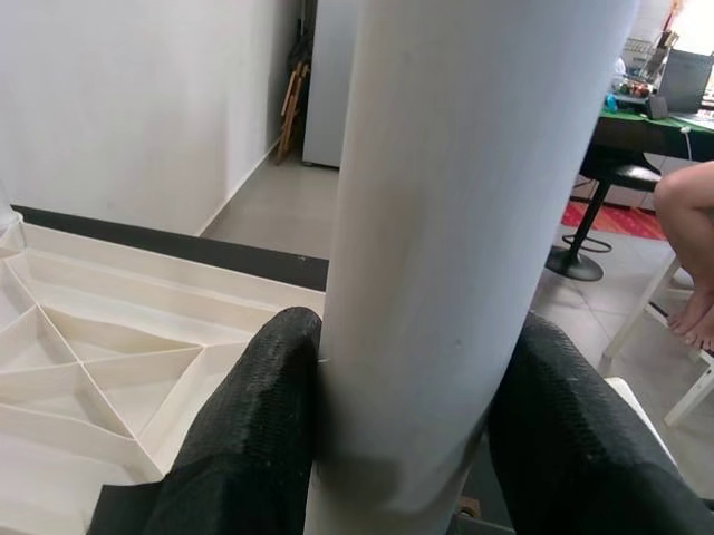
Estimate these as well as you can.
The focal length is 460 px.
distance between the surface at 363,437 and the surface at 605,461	3.4 cm
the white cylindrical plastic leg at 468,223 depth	5.6 cm
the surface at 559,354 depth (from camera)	6.9 cm
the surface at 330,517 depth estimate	8.1 cm
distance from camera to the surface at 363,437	7.1 cm
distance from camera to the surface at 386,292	6.0 cm
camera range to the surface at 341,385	7.0 cm
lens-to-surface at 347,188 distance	6.1 cm
